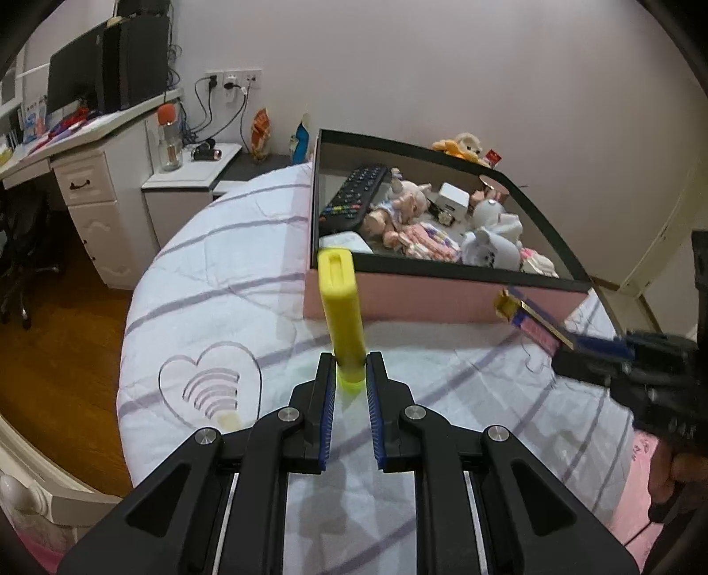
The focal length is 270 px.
<question>Could you figure out which of the spot at x=484, y=252 and the spot at x=476, y=97 is farther away?</question>
<answer>The spot at x=476, y=97 lies farther out.</answer>
<question>Give a pixel on the pink box, and its distance along the optical axis in cm. Answer 'NOT_FOUND' if you can't see it.</question>
<answer>x=398, y=296, 17 cm</answer>
<question>The spot at x=185, y=264 is how far from the spot at x=536, y=482? (in cm)</question>
<answer>About 24 cm, straight-line.</answer>
<question>i need the depth for the remote
(in cm)
Answer 'NOT_FOUND' if you can't see it.</question>
<answer>It's 26 cm away.</answer>
